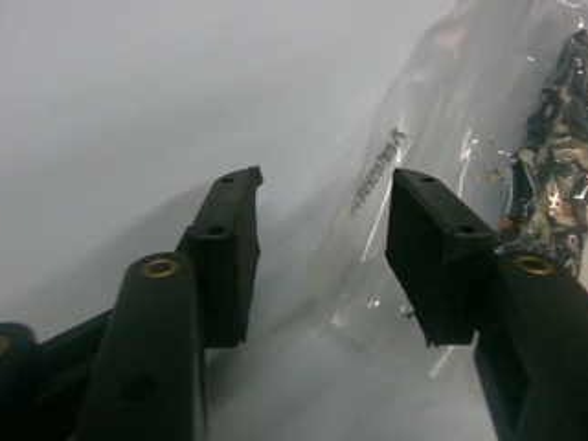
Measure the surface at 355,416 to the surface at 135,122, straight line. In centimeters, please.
It's about 9.7 centimeters.
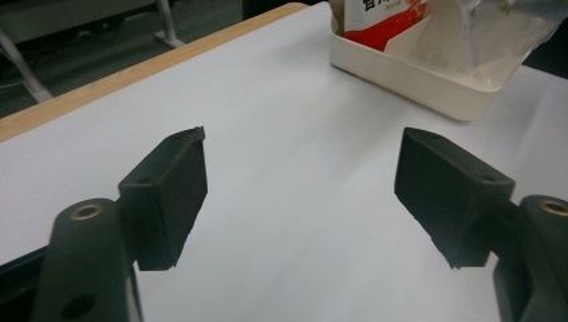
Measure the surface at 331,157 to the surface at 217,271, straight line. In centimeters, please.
It's about 15.9 centimeters.
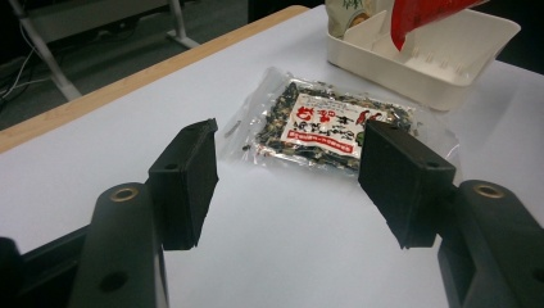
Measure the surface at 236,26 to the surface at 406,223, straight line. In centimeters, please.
It's about 220.4 centimeters.
